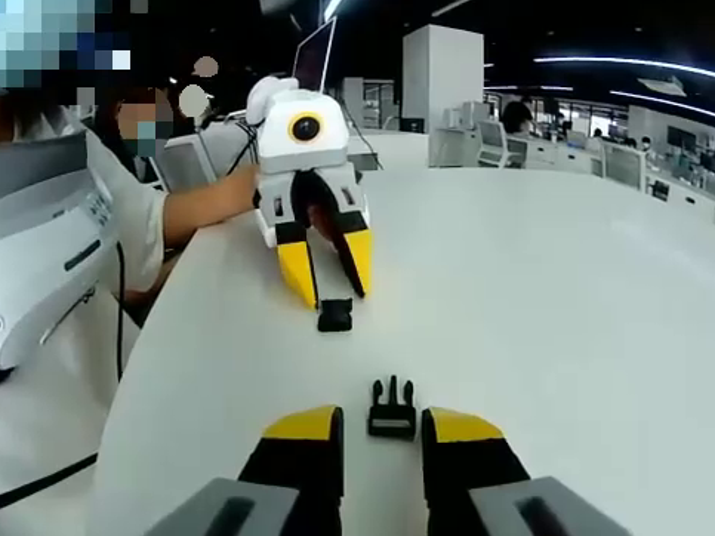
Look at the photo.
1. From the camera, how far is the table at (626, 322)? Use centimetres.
16.5
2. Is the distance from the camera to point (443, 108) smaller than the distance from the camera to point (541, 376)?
No.
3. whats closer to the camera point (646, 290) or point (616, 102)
point (646, 290)
